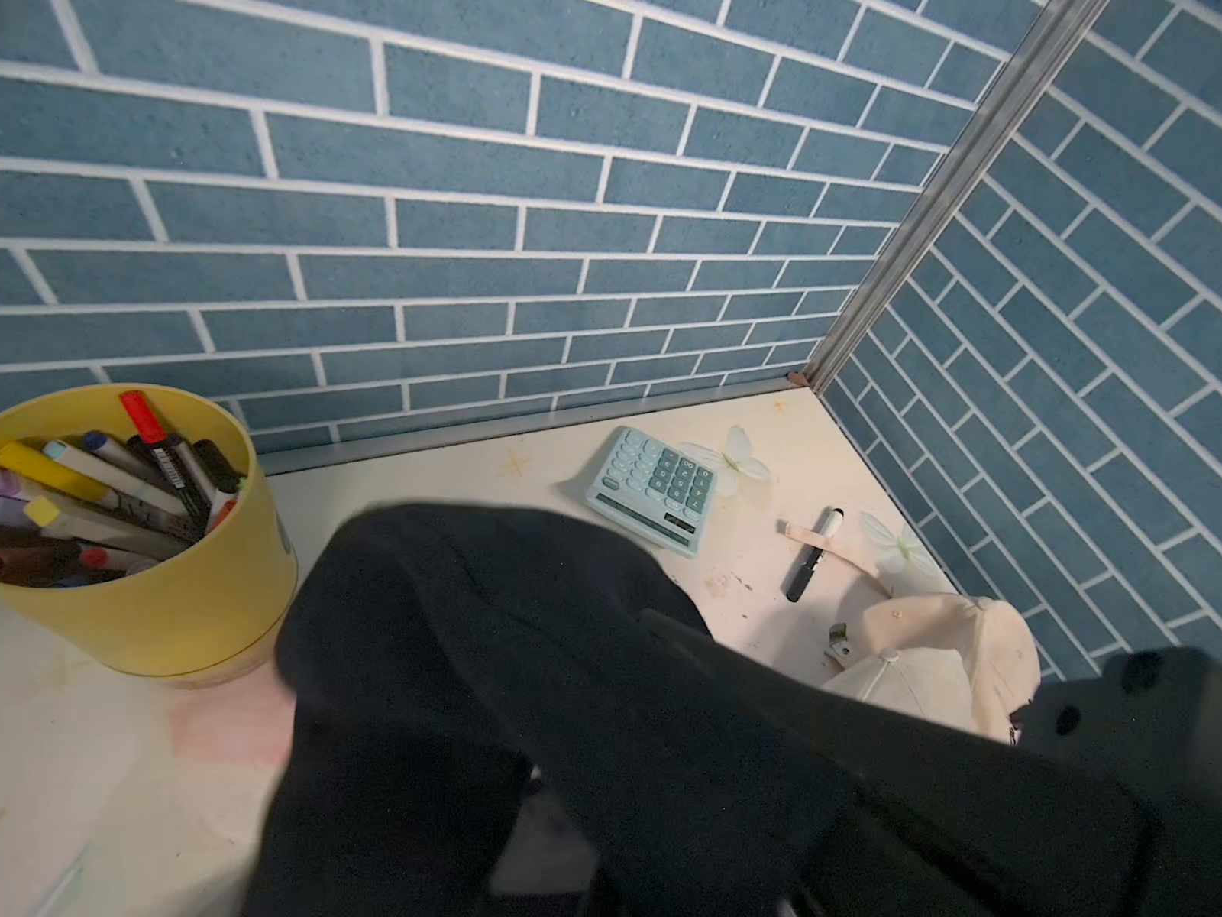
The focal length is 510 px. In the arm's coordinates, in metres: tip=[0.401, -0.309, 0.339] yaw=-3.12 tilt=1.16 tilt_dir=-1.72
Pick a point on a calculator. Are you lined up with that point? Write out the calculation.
Calculator: at (650, 491)
Going straight down, the gripper lands at: (497, 881)
Gap right in the picture ≈ 0.090 m
Gap up in the picture ≈ 0.304 m
Picture right, in the arm's axes = (cos(yaw), sin(yaw)) = (cos(-3.12), sin(-3.12)) = (-1.000, -0.022)
Picture up, in the arm's axes = (-sin(yaw), cos(yaw)) = (0.022, -1.000)
Move = gap right · picture right + gap up · picture up = 0.090 · (-1.000, -0.022) + 0.304 · (0.022, -1.000) = (-0.083, -0.306) m
Target = tip + move = (0.401, -0.309) + (-0.083, -0.306) = (0.318, -0.615) m
Length of the move = √((-0.083)² + (-0.306)²) = 0.317 m
Lined up (within 0.02 m)? 0.317 ≥ 0.02, so no
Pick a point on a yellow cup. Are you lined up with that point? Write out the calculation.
Yellow cup: at (181, 622)
Going straight down, the gripper lands at: (497, 881)
Gap right in the picture ≈ -0.193 m
Gap up in the picture ≈ 0.099 m
Picture right, in the arm's axes = (cos(yaw), sin(yaw)) = (cos(-3.12), sin(-3.12)) = (-1.000, -0.022)
Picture up, in the arm's axes = (-sin(yaw), cos(yaw)) = (0.022, -1.000)
Move = gap right · picture right + gap up · picture up = -0.193 · (-1.000, -0.022) + 0.099 · (0.022, -1.000) = (0.195, -0.095) m
Target = tip + move = (0.401, -0.309) + (0.195, -0.095) = (0.596, -0.404) m
Length of the move = √(0.195² + (-0.095)²) = 0.217 m
Lined up (within 0.02 m)? 0.217 ≥ 0.02, so no
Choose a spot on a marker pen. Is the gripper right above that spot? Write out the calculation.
Marker pen: at (156, 441)
Going straight down, the gripper lands at: (497, 881)
Gap right in the picture ≈ -0.236 m
Gap up in the picture ≈ 0.183 m
Picture right, in the arm's axes = (cos(yaw), sin(yaw)) = (cos(-3.12), sin(-3.12)) = (-1.000, -0.022)
Picture up, in the arm's axes = (-sin(yaw), cos(yaw)) = (0.022, -1.000)
Move = gap right · picture right + gap up · picture up = -0.236 · (-1.000, -0.022) + 0.183 · (0.022, -1.000) = (0.240, -0.178) m
Target = tip + move = (0.401, -0.309) + (0.240, -0.178) = (0.641, -0.487) m
Length of the move = √(0.240² + (-0.178)²) = 0.299 m
Lined up (within 0.02 m)? 0.299 ≥ 0.02, so no
